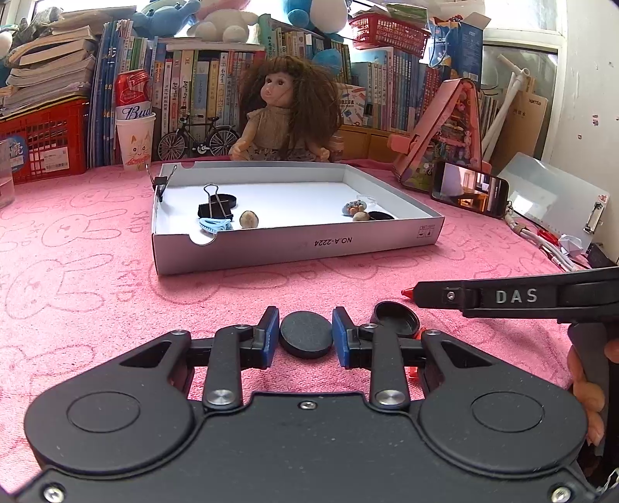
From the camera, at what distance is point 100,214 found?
273 millimetres

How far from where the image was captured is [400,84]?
652mm

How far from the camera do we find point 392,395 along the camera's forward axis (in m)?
0.06

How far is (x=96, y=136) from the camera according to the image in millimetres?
418

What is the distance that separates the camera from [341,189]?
1.491 feet

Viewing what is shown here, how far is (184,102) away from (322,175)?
1.063 feet

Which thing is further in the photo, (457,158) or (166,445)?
(457,158)

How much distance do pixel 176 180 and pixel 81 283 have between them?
23.4 centimetres

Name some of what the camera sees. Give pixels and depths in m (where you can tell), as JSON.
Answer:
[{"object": "white box tray", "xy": [294, 246], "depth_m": 0.234}, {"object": "flat black disc", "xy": [306, 335], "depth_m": 0.159}, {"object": "blue hair clip", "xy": [213, 225]}, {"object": "can", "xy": [133, 96], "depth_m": 0.367}, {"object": "black lid", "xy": [381, 216]}, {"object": "brown bead", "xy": [248, 219], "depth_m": 0.274}]

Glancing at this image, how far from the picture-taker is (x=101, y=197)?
321 mm

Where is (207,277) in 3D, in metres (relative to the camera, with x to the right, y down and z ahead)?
(-0.076, 0.025, 0.208)

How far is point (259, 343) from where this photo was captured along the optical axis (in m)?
0.10

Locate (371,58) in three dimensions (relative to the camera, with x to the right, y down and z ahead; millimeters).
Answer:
(163, -479, 623)

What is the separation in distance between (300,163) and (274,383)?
36.9 cm

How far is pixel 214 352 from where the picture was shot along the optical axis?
0.08 m

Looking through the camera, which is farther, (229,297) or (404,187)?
(404,187)

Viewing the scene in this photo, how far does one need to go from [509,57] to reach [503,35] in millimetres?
85

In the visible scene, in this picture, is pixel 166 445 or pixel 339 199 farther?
pixel 339 199
